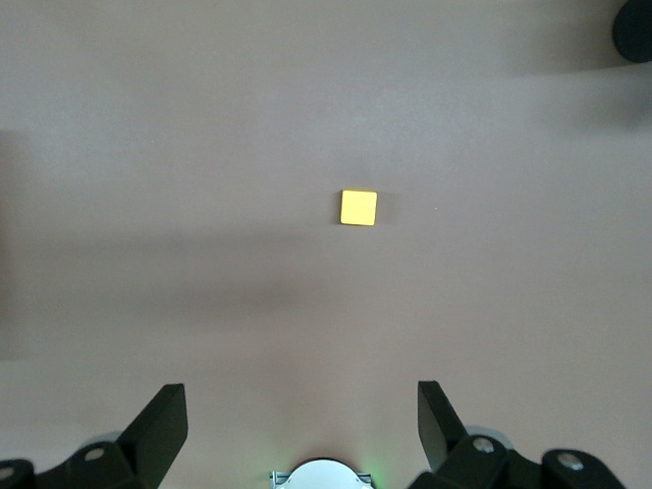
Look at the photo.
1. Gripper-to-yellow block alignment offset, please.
The offset is 2.4 inches right and 2.9 inches up.
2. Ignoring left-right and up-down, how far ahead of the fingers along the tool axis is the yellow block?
Around 17.2 inches to go.
